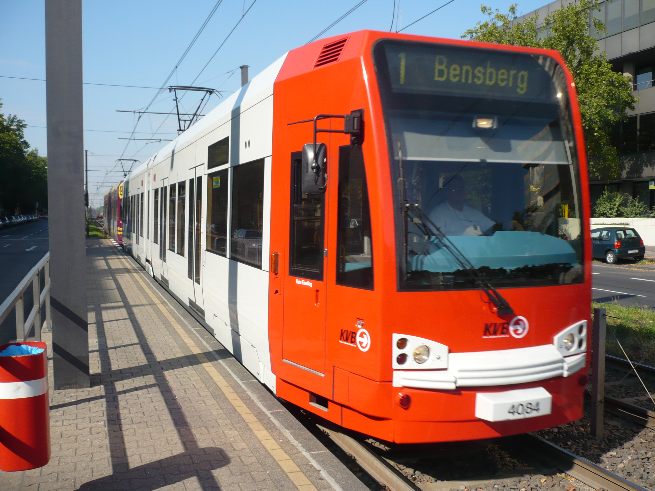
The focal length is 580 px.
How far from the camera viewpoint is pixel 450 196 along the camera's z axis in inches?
164

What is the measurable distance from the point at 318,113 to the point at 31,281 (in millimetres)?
4391

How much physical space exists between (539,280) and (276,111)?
9.12 feet

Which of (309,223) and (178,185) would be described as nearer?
(309,223)

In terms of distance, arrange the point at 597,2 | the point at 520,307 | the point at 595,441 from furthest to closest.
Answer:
the point at 597,2
the point at 595,441
the point at 520,307

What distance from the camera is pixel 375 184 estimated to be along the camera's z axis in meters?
4.06

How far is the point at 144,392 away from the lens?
239 inches

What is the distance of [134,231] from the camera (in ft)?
68.9

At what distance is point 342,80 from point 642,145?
119 feet

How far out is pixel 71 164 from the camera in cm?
592

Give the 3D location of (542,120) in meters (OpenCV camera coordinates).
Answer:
(1.67, -0.97, 4.50)

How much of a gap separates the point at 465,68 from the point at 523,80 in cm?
51

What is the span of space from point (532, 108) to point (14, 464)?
4.38m

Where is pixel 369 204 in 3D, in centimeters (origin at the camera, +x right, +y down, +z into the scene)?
(30, -29, 412)

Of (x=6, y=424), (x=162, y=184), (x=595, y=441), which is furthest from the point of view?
(x=162, y=184)

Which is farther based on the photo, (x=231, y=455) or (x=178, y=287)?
(x=178, y=287)

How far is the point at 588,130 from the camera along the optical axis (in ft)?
94.5

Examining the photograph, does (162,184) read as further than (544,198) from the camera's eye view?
Yes

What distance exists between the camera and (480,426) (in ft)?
13.3

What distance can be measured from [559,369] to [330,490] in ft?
6.13

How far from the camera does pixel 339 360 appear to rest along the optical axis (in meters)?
4.41

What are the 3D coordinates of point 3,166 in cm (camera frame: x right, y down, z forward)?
(-3038, -742, 5434)

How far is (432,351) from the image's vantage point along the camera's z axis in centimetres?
400
